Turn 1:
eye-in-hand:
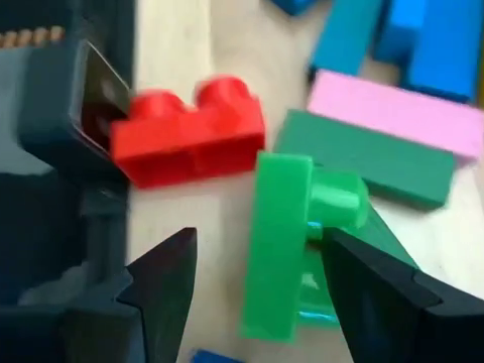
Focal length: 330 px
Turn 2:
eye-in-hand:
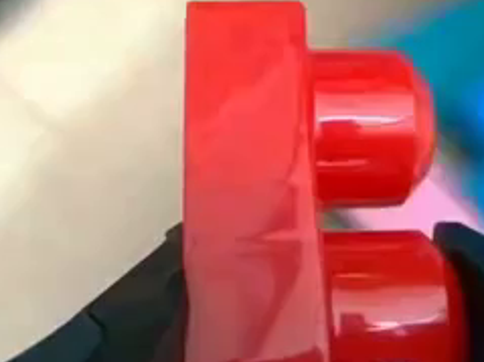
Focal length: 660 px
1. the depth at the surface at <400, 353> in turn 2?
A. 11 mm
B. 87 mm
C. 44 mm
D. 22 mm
B
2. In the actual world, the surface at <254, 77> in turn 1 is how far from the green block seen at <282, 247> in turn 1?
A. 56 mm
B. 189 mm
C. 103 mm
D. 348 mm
C
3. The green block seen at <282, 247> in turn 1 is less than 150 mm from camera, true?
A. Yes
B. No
A
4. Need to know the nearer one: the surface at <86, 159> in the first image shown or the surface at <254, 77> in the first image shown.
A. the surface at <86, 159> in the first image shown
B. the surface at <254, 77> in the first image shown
A
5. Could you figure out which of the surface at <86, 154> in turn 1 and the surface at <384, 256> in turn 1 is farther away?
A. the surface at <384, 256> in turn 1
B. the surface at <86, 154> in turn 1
B
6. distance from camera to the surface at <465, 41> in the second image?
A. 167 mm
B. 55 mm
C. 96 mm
A
